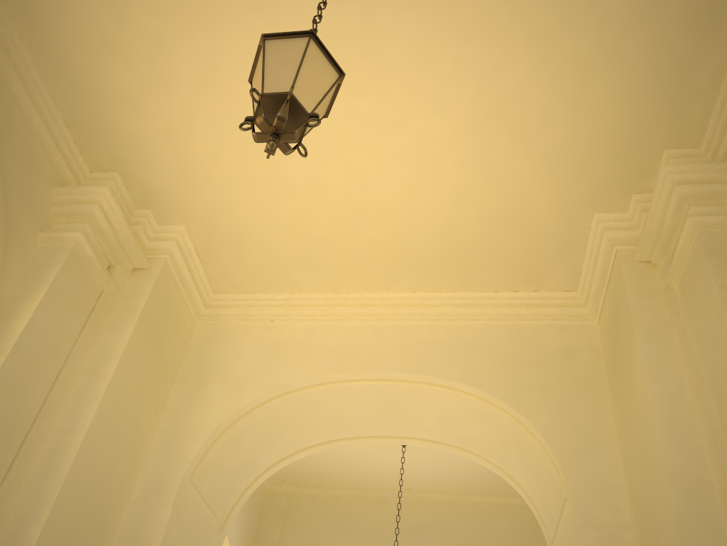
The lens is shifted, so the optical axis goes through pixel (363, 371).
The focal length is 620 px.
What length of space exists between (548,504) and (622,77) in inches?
152

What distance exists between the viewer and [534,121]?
5.18 metres

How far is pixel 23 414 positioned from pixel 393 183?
147 inches

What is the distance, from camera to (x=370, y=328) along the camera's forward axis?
6878mm

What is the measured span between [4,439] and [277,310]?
10.4 feet

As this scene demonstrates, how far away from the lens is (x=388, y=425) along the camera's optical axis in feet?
23.7

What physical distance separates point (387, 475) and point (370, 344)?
3943mm

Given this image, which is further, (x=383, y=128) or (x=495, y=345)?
(x=495, y=345)

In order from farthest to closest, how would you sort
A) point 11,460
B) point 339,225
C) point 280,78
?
point 339,225, point 11,460, point 280,78

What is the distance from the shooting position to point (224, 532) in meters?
7.00

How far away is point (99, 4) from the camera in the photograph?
483cm

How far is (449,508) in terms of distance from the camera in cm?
1029

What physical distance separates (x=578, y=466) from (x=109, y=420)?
4183 millimetres

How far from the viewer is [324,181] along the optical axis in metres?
5.86

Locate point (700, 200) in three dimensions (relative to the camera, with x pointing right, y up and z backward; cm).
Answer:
(265, 135, -489)

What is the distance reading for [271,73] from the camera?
9.51 ft

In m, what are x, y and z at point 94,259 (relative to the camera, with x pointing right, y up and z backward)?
(-2.47, 1.04, -5.70)

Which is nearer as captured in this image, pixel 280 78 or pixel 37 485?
pixel 280 78

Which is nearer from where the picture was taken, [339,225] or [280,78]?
[280,78]

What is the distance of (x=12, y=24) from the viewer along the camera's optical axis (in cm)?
501

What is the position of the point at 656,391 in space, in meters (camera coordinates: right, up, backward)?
(2.24, -0.15, -4.75)

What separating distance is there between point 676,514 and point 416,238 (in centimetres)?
350

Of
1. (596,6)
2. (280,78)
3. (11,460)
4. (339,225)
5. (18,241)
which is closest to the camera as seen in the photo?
(280,78)
